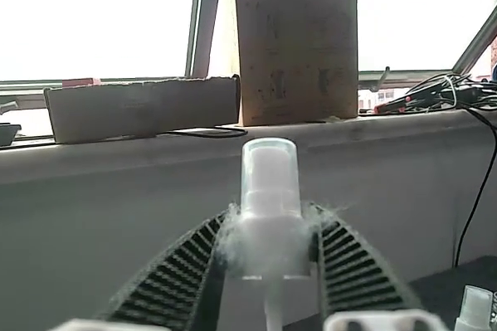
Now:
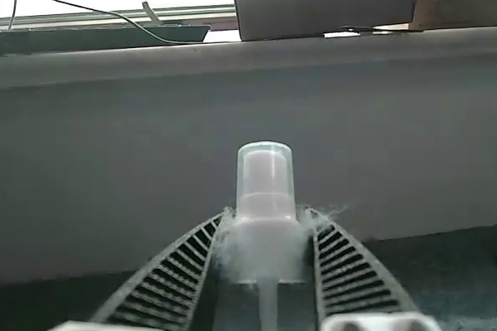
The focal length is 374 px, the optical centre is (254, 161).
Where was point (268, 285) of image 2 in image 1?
moved
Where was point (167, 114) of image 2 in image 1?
out of view
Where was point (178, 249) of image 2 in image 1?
on the gripper
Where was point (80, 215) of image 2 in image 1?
out of view
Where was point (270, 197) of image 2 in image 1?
moved
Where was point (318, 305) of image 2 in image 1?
on the gripper
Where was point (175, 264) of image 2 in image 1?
on the gripper
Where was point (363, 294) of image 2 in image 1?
on the gripper
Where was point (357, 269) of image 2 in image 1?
on the gripper
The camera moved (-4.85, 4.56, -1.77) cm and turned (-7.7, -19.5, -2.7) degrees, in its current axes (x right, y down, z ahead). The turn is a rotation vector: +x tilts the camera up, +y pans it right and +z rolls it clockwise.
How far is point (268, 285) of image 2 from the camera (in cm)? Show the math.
Same point in image 1: it moved, so can't triangulate
Depth by eye ≈ 11.4 cm
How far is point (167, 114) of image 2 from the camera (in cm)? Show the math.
Same point in image 1: out of view, so can't triangulate
Depth by eye ≈ 39.7 cm
